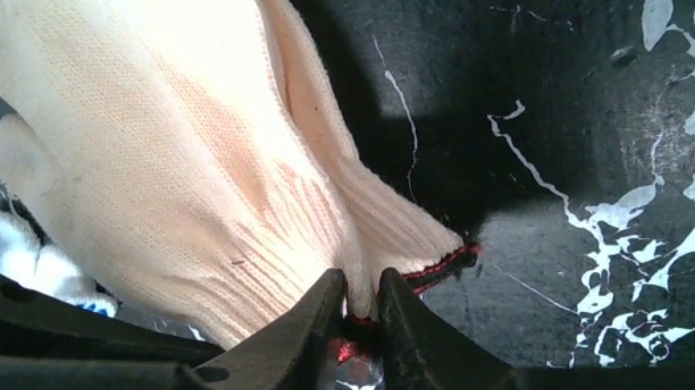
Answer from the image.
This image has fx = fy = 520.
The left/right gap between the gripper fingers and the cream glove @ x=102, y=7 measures 7.7 centimeters to the left.
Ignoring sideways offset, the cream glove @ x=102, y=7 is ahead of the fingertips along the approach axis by 6.3 centimeters.
